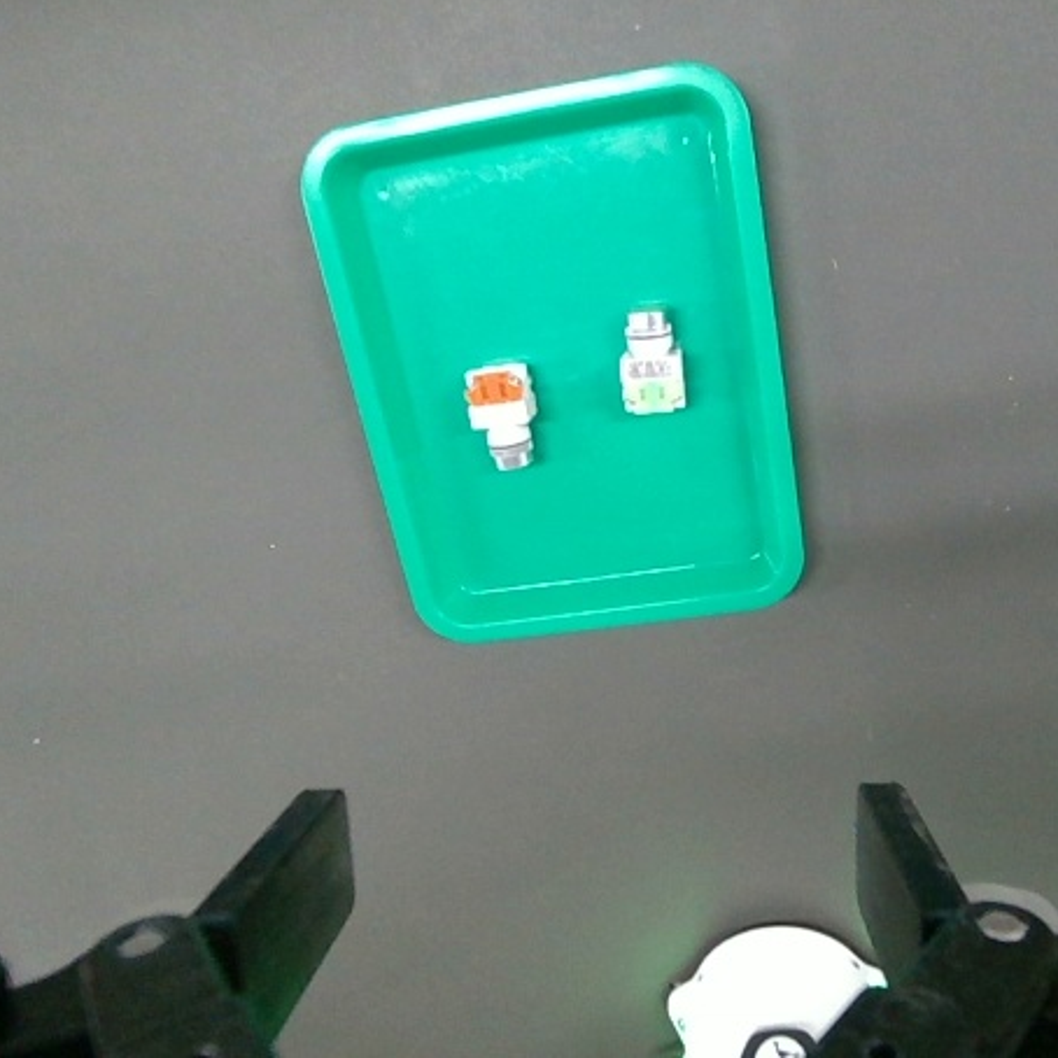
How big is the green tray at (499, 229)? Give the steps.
True size ≈ 33.0 cm
Edge pixels: (514, 96), (613, 625)
Size in the image = √((613 − 514)² + (625 − 96)²) = 538 px
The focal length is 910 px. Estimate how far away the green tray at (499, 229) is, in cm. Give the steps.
Depth = focal length × true size / size in the image = 910 × 33.0 / 538 = 55.8 cm
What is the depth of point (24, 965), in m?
0.79
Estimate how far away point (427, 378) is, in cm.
58.7
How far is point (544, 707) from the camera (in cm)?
66.3
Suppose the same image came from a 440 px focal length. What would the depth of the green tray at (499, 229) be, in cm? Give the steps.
Depth = focal length × true size / size in the image = 440 × 33.0 / 538 = 27.0 cm
